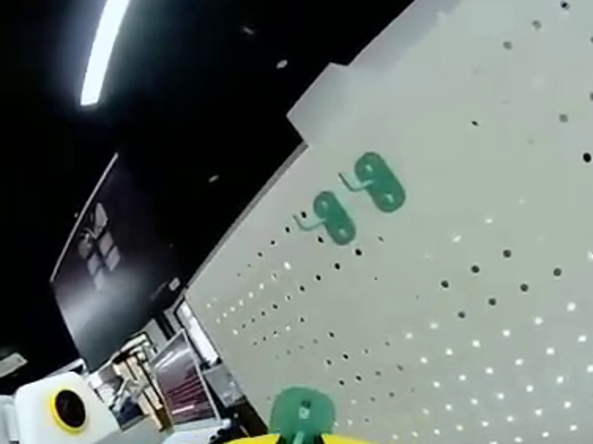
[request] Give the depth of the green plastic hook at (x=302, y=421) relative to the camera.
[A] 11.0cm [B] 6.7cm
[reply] [A]
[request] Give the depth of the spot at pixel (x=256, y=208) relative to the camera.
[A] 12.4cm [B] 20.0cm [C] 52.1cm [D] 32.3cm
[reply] [D]
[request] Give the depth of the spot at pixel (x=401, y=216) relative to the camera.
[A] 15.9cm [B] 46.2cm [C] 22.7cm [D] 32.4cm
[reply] [C]
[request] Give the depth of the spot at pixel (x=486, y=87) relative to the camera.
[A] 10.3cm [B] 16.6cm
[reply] [B]
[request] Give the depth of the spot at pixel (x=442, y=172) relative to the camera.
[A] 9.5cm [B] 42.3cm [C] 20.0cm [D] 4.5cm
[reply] [C]
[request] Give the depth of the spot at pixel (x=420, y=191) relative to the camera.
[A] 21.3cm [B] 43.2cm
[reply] [A]
